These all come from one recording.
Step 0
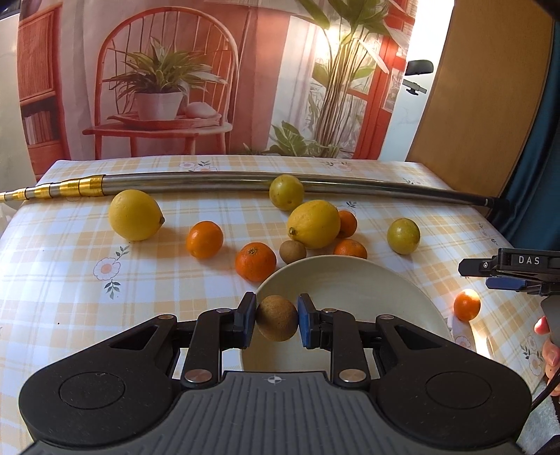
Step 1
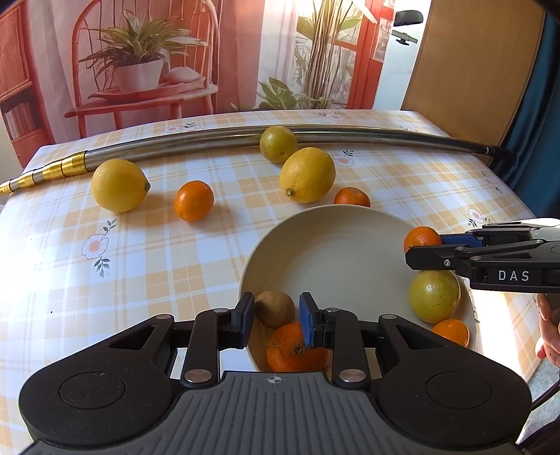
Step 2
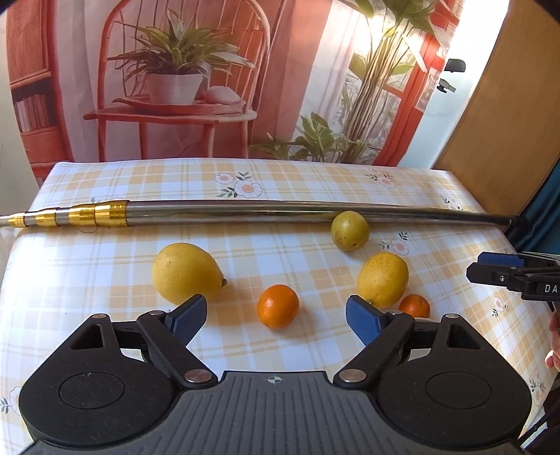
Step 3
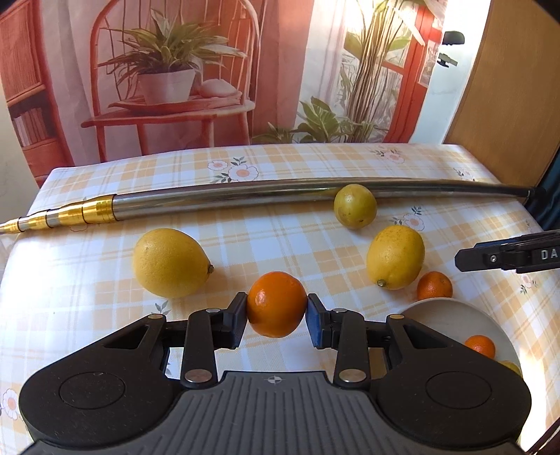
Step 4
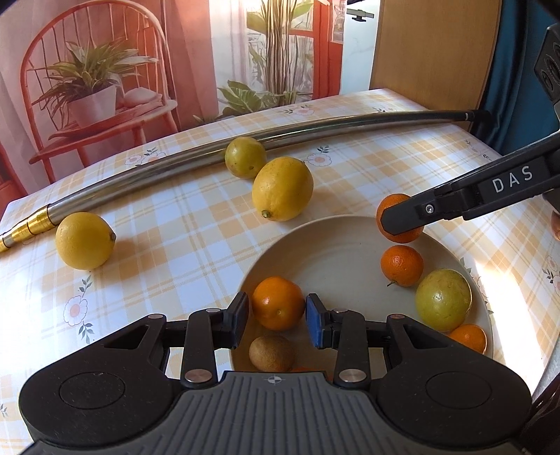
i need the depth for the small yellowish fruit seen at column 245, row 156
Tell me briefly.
About 27.0 cm.
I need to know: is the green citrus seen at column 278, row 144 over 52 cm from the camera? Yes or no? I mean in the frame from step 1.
No
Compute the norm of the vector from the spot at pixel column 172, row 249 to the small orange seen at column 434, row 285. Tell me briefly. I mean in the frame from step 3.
approx 22.7 cm
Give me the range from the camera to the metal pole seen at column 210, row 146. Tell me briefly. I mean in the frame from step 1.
Somewhere near 32.0 cm.
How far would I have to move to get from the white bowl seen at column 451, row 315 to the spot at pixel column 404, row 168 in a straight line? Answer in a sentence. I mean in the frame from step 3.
I get 27.8 cm.
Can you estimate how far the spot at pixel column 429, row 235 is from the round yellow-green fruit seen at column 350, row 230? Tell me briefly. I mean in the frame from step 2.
Approximately 19.0 cm.
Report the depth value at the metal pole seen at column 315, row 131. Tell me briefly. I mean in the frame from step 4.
Looks like 33.7 cm.
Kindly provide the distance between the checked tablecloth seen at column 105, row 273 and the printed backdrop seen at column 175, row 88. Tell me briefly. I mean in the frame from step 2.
50.1 cm or so.
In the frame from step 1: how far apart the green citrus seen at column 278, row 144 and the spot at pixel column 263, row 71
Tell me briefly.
Close to 48.5 cm.
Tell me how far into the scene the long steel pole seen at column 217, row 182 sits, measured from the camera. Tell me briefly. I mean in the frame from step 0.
About 35.0 cm from the camera.
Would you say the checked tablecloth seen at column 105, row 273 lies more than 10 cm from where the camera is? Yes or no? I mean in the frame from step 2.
Yes
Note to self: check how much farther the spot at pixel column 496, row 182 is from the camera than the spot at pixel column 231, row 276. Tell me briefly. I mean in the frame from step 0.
By about 27.1 cm.
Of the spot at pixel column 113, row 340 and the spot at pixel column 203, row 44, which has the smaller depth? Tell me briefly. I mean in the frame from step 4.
The spot at pixel column 113, row 340, I think.
